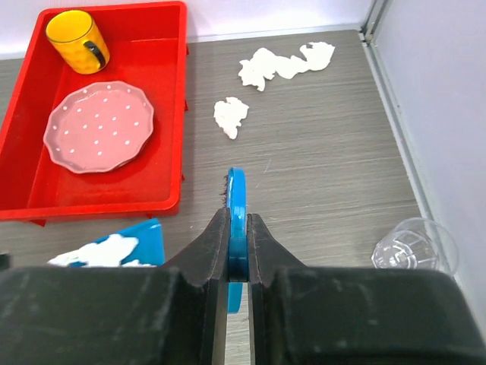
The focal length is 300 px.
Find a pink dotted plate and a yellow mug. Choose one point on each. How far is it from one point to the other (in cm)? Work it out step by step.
Pink dotted plate: pixel (99, 127), depth ≈ 54.1 cm
Yellow mug: pixel (75, 42), depth ≈ 52.9 cm
Difference across the image ≈ 15.6 cm
Depth difference = 54.1 - 52.9 = 1.2 cm
Straight-line distance = √(difference across the image² + depth difference²) = √(15.6² + 1.2²) = 15.6 cm
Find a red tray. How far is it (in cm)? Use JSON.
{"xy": [151, 53], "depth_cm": 62.3}
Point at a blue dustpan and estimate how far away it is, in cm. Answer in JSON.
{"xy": [144, 232], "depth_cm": 34.3}
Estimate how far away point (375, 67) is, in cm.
61.9
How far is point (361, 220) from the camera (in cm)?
47.4
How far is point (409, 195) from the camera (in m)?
0.490
